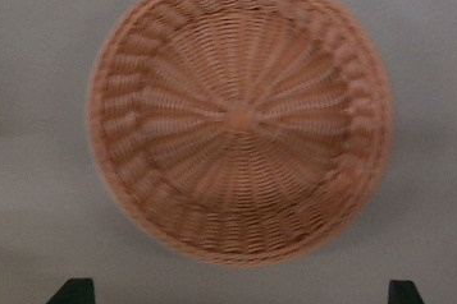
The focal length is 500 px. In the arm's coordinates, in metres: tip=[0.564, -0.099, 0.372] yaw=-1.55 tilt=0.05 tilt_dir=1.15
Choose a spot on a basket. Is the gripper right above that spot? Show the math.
Basket: at (241, 115)
Going straight down, the gripper lands at: (283, 128)
Offset right in the image ≈ -0.045 m
Offset up in the image ≈ 0.013 m
Image right, in the arm's axes = (cos(yaw), sin(yaw)) = (cos(-1.55), sin(-1.55)) = (0.021, -1.000)
Image up, in the arm's axes = (-sin(yaw), cos(yaw)) = (1.000, 0.021)
Move = offset right × image right + offset up × image up = -0.045 × (0.021, -1.000) + 0.013 × (1.000, 0.021) = (0.012, 0.045) m
New position = tip + move = (0.564, -0.099) + (0.012, 0.045) = (0.576, -0.054) m
Length of the move = √(0.012² + 0.045²) = 0.047 m
Lined up (within 0.02 m)? 0.047 ≥ 0.02, so no
